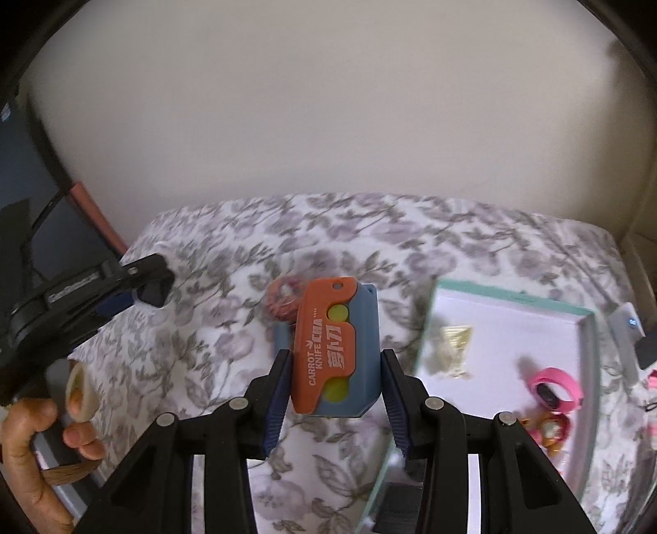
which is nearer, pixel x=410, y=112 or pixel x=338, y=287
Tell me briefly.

Pixel x=338, y=287, by the look of it.

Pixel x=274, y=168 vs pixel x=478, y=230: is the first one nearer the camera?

no

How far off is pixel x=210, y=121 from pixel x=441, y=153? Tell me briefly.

Roughly 482 millimetres.

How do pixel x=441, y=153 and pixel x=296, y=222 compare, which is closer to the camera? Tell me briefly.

Pixel x=441, y=153, I think.

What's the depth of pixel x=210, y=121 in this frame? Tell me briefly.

Looks like 423 millimetres.

